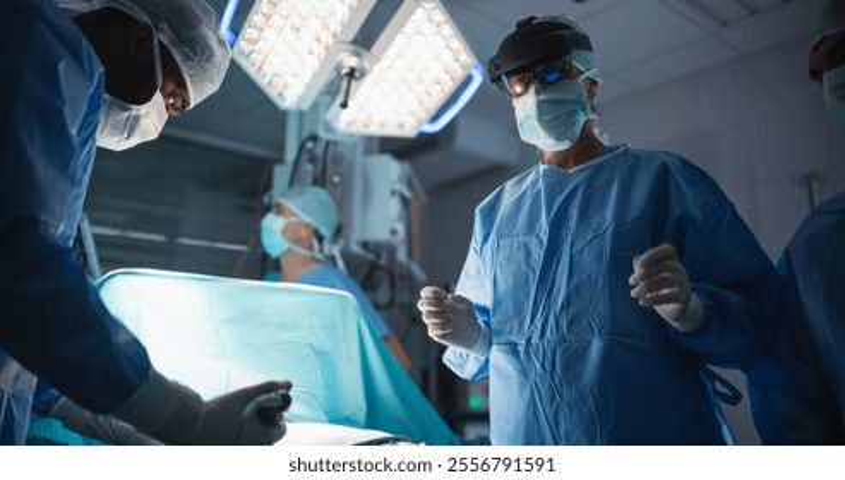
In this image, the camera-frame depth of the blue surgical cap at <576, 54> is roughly 1.70 metres.
